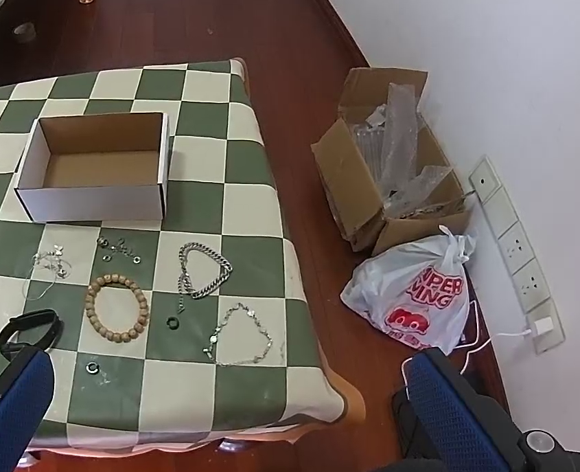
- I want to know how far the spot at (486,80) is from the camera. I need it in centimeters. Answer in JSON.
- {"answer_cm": 85.1}
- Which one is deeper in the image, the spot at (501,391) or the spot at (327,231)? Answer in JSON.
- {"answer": "spot at (327,231)"}
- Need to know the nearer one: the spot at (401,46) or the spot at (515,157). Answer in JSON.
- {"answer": "spot at (515,157)"}
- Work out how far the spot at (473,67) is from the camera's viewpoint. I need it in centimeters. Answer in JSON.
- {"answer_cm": 88.6}
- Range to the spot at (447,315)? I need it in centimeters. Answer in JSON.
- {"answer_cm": 84.3}
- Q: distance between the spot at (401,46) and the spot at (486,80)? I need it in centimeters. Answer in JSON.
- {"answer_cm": 40.9}
